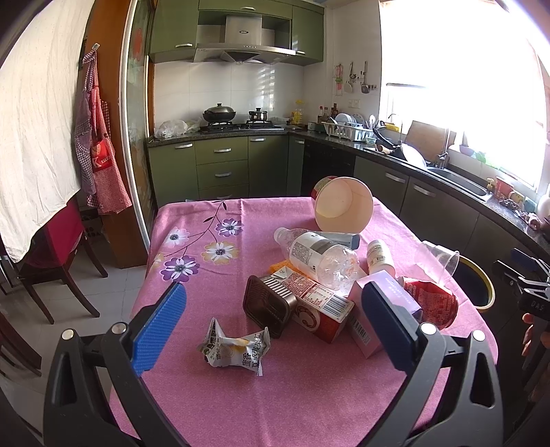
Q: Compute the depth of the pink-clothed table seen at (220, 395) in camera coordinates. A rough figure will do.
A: roughly 17 centimetres
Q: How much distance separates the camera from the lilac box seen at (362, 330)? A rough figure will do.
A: roughly 22 centimetres
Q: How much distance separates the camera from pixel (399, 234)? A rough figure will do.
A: roughly 47 centimetres
